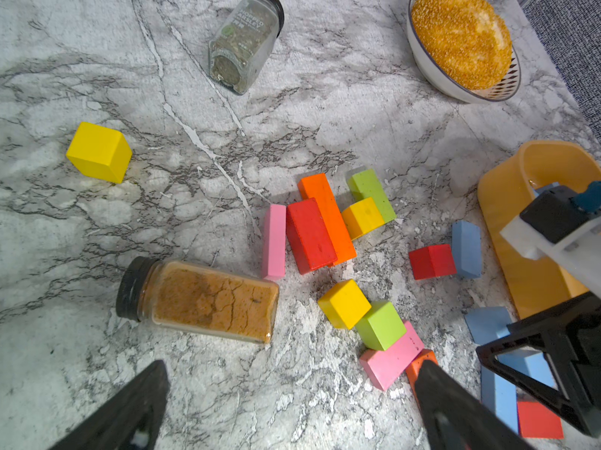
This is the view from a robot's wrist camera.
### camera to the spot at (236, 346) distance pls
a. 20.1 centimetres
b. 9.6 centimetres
a. 20.1 centimetres

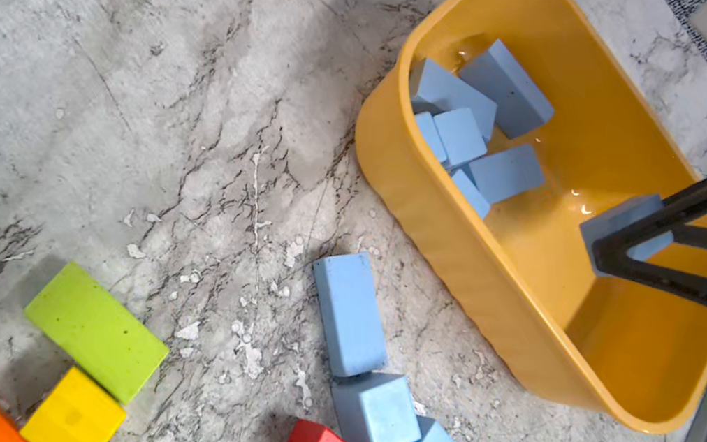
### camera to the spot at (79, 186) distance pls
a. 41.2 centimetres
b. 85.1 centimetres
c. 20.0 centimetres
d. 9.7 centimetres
c. 20.0 centimetres

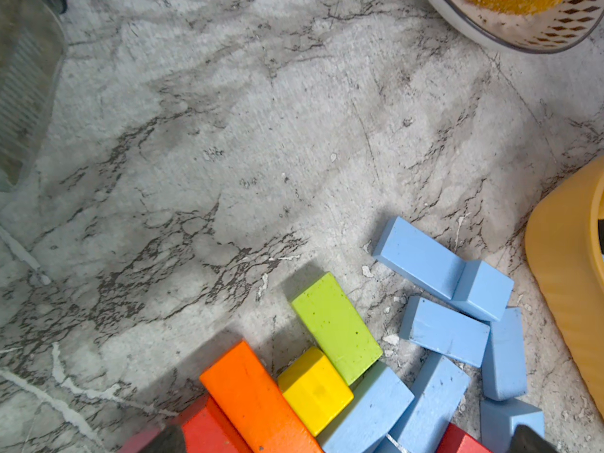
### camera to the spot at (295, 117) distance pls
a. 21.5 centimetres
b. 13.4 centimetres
a. 21.5 centimetres

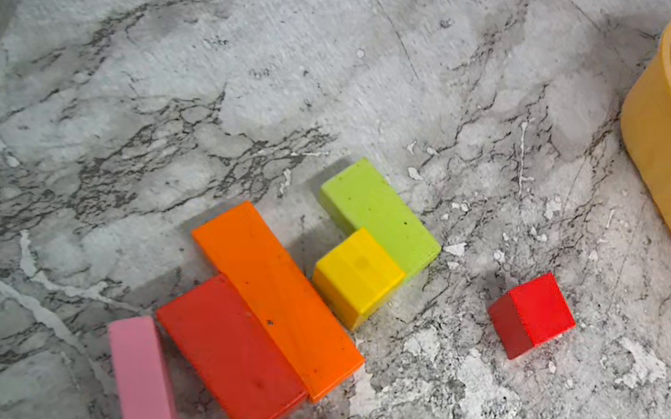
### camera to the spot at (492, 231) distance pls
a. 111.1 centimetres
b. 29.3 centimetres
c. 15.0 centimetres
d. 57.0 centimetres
b. 29.3 centimetres

